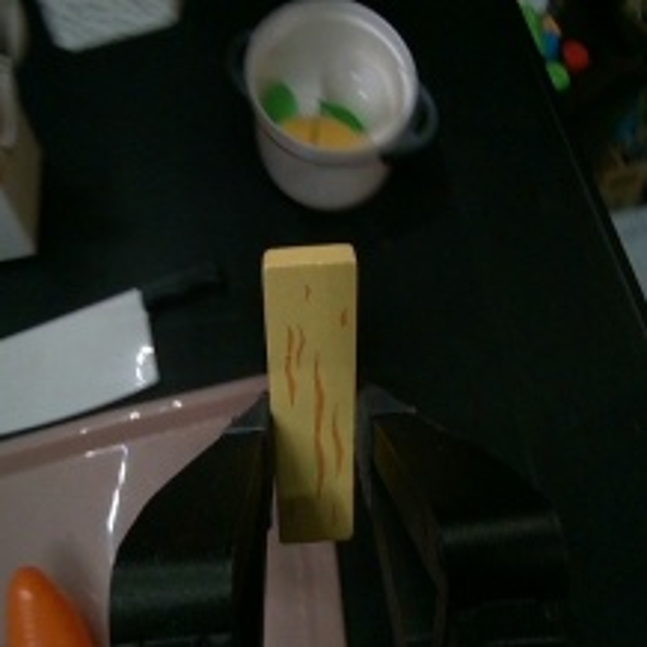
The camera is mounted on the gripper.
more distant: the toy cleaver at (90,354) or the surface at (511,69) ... surface at (511,69)
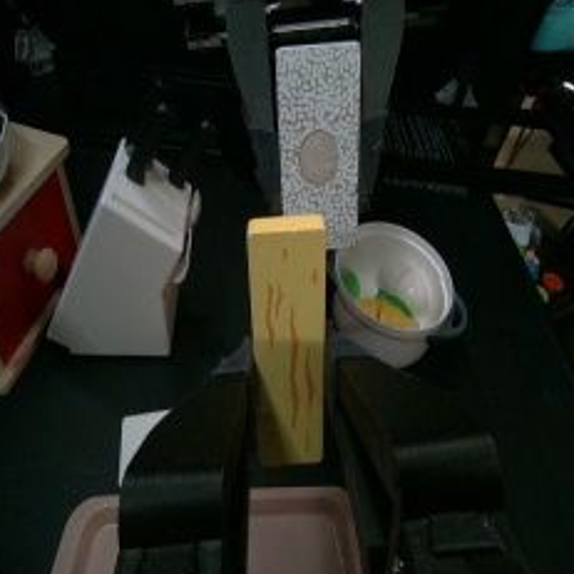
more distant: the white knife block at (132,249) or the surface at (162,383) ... surface at (162,383)
